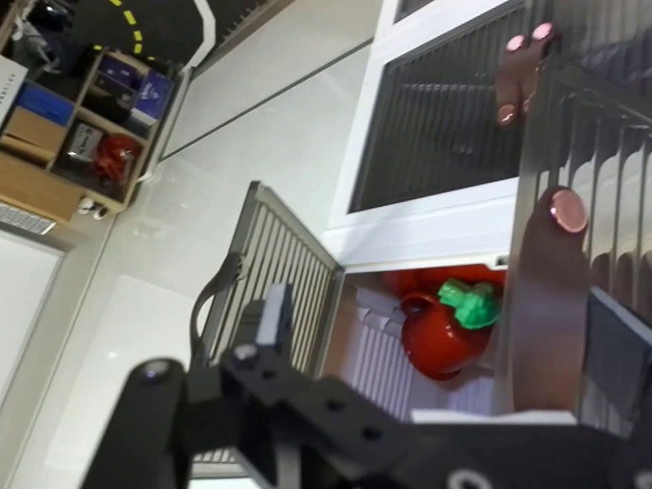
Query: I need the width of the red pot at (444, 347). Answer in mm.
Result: 91mm
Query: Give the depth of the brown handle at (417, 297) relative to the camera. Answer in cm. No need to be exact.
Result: 59cm
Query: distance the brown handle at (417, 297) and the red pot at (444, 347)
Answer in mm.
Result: 65mm
